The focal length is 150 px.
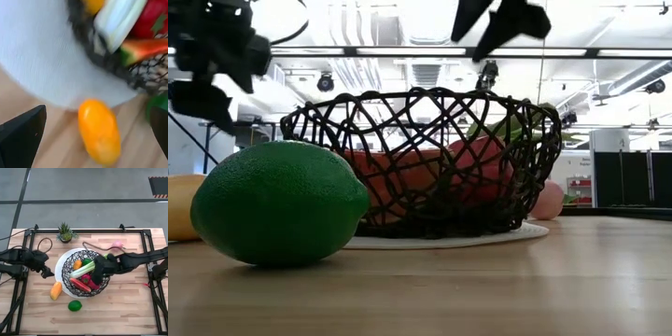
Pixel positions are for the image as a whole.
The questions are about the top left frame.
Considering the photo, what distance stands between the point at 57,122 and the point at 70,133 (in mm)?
30

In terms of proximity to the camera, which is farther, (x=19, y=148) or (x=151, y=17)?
(x=151, y=17)

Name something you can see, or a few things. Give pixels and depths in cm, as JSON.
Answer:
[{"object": "oblong orange fruit", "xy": [98, 131], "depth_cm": 20.2}]

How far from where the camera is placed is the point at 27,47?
20.6 centimetres

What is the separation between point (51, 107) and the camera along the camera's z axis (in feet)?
0.727

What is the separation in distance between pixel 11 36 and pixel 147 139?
1.031ft

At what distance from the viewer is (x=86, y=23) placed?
8.57 inches

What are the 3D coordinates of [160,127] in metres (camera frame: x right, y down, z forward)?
(0.047, 0.027, 0.092)

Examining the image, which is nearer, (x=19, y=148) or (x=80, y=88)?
(x=19, y=148)

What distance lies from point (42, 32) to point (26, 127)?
0.566 feet

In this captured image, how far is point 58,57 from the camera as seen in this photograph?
227 mm

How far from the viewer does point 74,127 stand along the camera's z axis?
238mm

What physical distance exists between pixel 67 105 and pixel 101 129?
0.062 metres

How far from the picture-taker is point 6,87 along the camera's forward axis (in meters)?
0.195

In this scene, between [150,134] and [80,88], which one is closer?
[80,88]

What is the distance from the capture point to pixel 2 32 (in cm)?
19.3

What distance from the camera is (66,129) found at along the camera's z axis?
0.233 meters

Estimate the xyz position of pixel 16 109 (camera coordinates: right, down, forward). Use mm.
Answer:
(-89, 34, 200)
